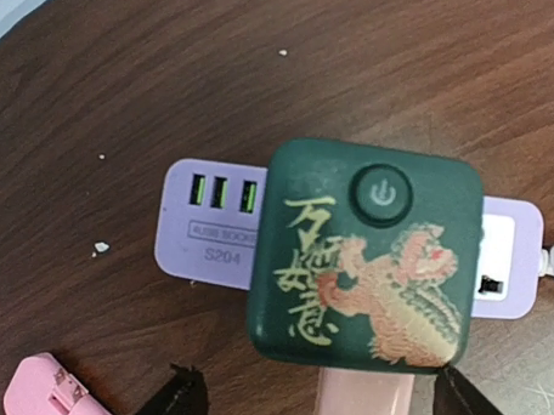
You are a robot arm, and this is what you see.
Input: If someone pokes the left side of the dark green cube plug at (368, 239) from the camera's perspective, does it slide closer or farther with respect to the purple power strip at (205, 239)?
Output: farther
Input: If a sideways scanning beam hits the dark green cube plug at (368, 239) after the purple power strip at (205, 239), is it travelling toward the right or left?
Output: right
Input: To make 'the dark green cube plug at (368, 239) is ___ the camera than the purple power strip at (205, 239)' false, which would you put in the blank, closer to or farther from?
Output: farther from
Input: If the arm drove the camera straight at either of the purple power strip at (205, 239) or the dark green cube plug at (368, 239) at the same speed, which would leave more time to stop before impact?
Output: the purple power strip
